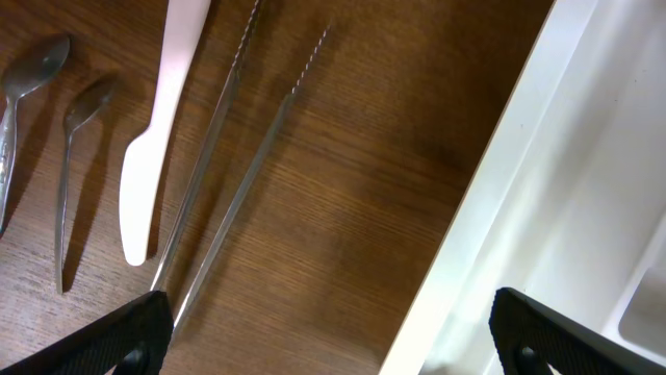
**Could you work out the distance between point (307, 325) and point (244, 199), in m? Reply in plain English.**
As the crow flies, point (307, 325) to point (244, 199) is 0.086 m.

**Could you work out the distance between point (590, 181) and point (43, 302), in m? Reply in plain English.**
As the crow flies, point (590, 181) to point (43, 302) is 0.339 m.

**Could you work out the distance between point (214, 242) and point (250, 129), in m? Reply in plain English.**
As the crow flies, point (214, 242) to point (250, 129) is 0.070 m.

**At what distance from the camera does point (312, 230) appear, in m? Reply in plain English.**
The z-distance from the camera to point (312, 230) is 0.203 m.

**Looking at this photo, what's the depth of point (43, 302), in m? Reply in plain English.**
Point (43, 302) lies at roughly 0.204 m from the camera.

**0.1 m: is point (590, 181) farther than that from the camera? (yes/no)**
yes

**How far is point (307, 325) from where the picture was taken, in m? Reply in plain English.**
The camera is separated from point (307, 325) by 0.208 m.

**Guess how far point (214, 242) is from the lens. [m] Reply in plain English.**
The photo places point (214, 242) at a depth of 0.202 m.

